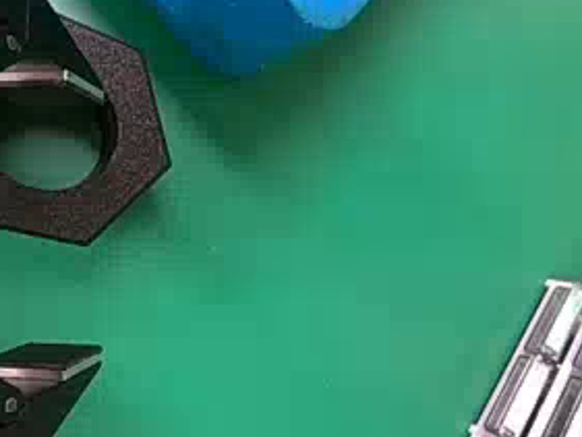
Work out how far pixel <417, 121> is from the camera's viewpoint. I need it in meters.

Pixel <417, 121> appears at a camera distance of 0.341 m.

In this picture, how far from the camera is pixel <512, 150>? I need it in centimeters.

Looking through the camera, pixel <512, 150> is about 39.9 cm away.

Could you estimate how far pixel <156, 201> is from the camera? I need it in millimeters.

The depth of pixel <156, 201> is 248 mm.

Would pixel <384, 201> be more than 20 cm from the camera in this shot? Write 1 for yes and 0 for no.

1

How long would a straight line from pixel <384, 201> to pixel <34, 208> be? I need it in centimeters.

A straight line from pixel <384, 201> to pixel <34, 208> would be 22.5 cm long.

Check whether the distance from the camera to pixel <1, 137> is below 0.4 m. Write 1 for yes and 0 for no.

1

